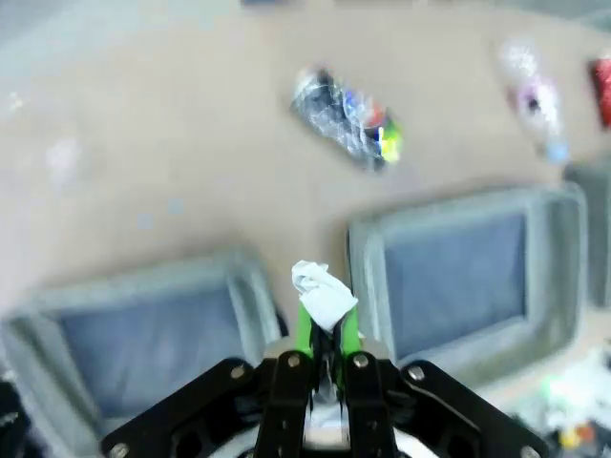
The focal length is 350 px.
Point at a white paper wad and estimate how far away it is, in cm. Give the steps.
Pixel: (324, 291)
Opposite edges: (304, 306), (335, 278)
Size in the image = √((335 - 304)² + (306 - 278)²) = 42 px
Physical size ≈ 1.7 cm
Depth = focal length · physical size / size in the image = 350 · 1.7 / 42 = 14.2 cm
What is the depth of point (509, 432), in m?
0.073
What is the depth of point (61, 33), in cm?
27.9
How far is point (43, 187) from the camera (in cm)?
30.3
